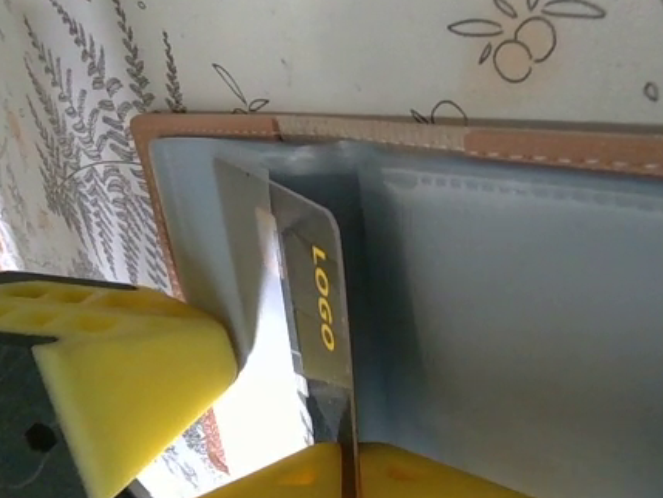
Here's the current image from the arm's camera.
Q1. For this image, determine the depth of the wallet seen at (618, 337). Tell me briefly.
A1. Its depth is about 7.3 centimetres.

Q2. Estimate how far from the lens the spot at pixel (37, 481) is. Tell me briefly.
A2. Estimated at 11.8 centimetres.

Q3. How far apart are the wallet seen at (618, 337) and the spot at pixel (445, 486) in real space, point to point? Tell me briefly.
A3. Around 2.8 centimetres.

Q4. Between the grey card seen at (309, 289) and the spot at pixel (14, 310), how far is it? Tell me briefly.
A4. 7.4 centimetres or so.

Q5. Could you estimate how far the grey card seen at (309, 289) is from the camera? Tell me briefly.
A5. It's 10.0 centimetres away.

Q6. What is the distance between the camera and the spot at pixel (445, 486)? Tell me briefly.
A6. The spot at pixel (445, 486) sits about 7.5 centimetres away.

